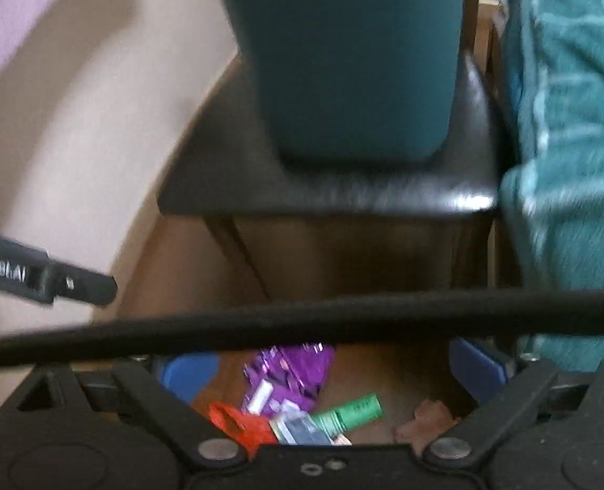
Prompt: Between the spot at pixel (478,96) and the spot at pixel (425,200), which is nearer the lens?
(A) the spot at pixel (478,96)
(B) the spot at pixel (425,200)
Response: B

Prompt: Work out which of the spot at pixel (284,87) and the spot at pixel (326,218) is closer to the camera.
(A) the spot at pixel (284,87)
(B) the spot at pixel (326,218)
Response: A

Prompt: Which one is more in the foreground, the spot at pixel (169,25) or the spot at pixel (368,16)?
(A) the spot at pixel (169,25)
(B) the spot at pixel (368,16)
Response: B

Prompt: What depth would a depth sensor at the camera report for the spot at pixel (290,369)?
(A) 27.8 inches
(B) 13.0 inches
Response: A

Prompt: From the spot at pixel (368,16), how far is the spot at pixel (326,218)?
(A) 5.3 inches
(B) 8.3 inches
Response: B

